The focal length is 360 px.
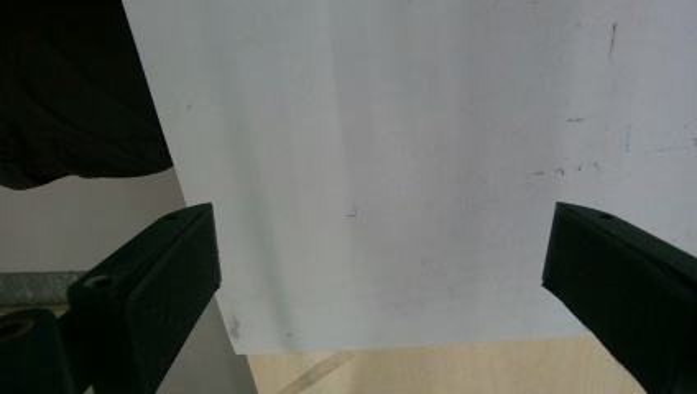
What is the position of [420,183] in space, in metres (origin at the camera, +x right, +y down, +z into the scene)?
(0.041, -0.008, 0.205)

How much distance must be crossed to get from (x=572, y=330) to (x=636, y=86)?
15.9 centimetres

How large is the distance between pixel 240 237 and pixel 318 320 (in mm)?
79

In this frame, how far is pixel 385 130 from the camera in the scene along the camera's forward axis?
19.5 centimetres

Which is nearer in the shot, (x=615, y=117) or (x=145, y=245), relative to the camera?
(x=145, y=245)

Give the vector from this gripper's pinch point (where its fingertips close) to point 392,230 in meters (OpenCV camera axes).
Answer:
(0.018, 0.014, 0.105)

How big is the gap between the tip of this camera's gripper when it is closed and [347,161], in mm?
95

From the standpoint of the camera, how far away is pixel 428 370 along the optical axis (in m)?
0.285

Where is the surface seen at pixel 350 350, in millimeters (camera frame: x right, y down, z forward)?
(2, 110, 255)

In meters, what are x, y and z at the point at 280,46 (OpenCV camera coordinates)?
(-0.034, -0.077, 0.182)

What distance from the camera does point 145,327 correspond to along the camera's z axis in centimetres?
6.2

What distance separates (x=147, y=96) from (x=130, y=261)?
0.912 ft

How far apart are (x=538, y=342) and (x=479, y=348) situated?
0.044 metres

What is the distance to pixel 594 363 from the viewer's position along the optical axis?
0.895 ft

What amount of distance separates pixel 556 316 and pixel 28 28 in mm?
447

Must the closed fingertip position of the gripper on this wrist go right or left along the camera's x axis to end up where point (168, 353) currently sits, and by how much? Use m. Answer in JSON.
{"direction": "left", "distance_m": 0.044}

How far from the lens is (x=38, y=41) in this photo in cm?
28.4

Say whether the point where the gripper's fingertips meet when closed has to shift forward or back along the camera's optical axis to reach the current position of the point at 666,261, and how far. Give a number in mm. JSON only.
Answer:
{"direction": "back", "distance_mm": 46}

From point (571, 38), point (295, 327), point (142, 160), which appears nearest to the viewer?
point (571, 38)

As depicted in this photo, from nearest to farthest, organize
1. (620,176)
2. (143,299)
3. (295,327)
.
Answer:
(143,299)
(620,176)
(295,327)

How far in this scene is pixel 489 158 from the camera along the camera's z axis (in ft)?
0.649

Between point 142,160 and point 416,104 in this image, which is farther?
point 142,160

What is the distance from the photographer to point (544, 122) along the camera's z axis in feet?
0.621

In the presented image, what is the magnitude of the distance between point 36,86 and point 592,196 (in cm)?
41.7

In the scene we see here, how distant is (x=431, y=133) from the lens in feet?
0.638

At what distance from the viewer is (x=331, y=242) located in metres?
0.223

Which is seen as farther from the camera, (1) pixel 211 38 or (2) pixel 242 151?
(2) pixel 242 151
